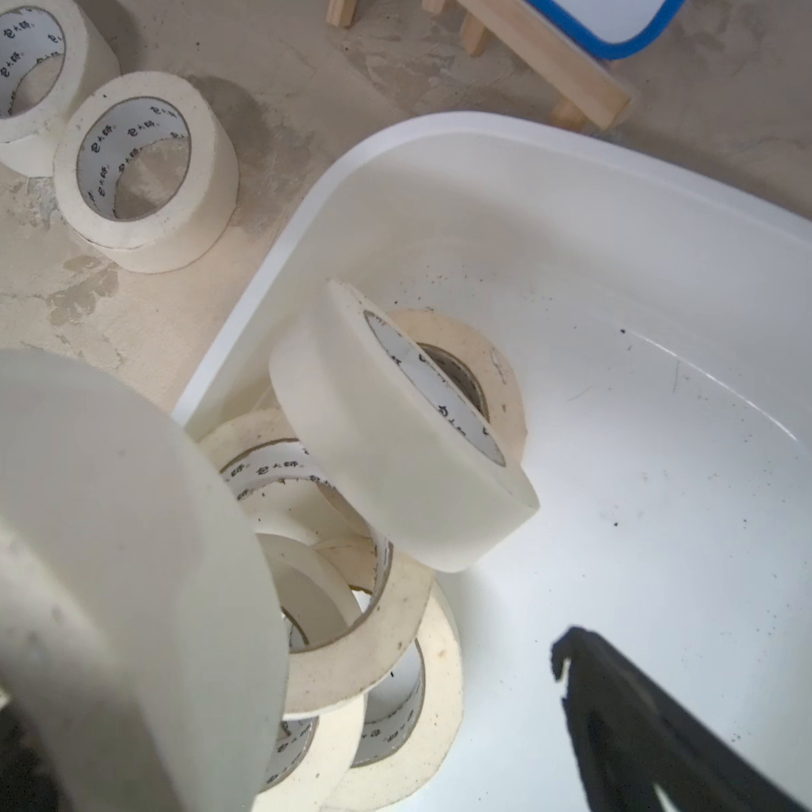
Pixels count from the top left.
(1) How far should the end effector advance along its axis to be level with the large shallow white plastic tub near (x=762, y=387)? Answer in cm. Answer in a sentence.
Solution: The remaining forward travel before the fingers are even with the large shallow white plastic tub near (x=762, y=387) is 15.2 centimetres.
(2) can u tell if the large shallow white plastic tub near (x=762, y=387) is left or right of gripper
Answer in a sentence.
Solution: Measured against the claw, the large shallow white plastic tub near (x=762, y=387) lies right.
